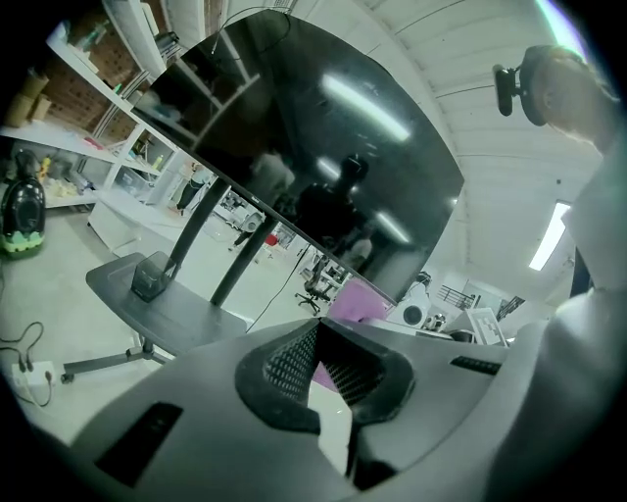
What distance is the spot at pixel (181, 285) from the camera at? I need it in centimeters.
40.2
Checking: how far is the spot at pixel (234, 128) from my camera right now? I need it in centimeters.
29.3
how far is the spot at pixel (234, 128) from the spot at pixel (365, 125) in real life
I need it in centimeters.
37.4
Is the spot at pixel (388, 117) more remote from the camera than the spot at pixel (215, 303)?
nope
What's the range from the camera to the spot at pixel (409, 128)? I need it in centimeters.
39.4
